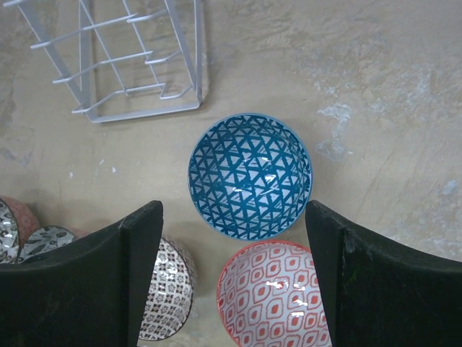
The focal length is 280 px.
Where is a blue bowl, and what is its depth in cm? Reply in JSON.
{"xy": [250, 177], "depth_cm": 30.6}
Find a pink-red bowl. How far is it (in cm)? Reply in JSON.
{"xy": [268, 296], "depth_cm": 30.0}
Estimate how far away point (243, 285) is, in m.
0.294
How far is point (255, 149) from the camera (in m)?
0.299
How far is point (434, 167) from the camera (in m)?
0.265
